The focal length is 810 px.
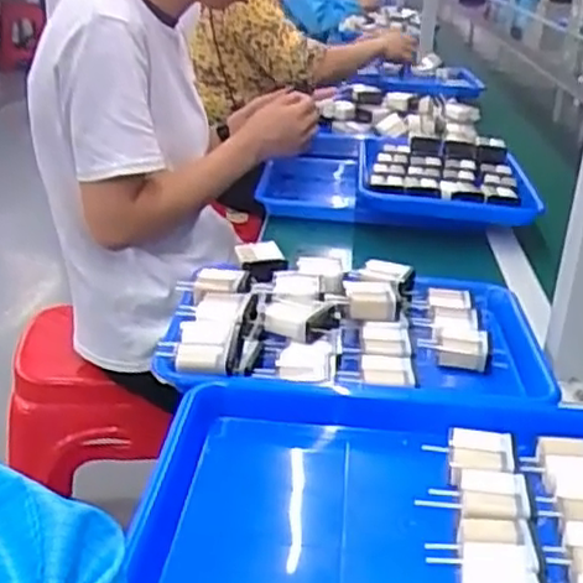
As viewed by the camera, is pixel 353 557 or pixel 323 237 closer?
pixel 353 557

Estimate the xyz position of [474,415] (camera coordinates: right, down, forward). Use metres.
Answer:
(0.139, 0.094, 0.602)

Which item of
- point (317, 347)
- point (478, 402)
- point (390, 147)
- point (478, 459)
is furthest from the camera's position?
point (390, 147)

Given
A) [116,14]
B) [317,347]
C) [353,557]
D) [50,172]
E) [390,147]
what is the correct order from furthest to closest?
[390,147] → [50,172] → [116,14] → [317,347] → [353,557]

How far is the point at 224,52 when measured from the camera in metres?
1.969

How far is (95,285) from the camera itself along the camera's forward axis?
3.762 feet

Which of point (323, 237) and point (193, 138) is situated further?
point (193, 138)

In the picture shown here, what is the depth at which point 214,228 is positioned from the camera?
3.932ft

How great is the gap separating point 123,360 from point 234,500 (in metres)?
0.663

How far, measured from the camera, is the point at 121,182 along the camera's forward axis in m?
1.043

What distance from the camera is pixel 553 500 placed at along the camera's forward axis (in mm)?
518

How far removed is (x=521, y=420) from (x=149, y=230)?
25.57 inches

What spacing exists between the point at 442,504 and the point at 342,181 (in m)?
0.844

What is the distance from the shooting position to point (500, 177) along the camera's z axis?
1.190 metres

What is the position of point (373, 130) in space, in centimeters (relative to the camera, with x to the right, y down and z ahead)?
(14.0, -27.4, 138.7)

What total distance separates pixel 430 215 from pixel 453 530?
2.033ft

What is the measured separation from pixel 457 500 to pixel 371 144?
2.902ft

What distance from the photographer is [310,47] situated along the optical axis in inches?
74.15

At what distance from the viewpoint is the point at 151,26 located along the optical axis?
3.804 ft

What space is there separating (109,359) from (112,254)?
6.04 inches

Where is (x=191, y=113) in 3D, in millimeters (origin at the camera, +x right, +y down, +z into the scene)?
(-148, -265, 1233)

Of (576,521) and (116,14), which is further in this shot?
(116,14)

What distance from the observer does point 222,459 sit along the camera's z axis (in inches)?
23.18
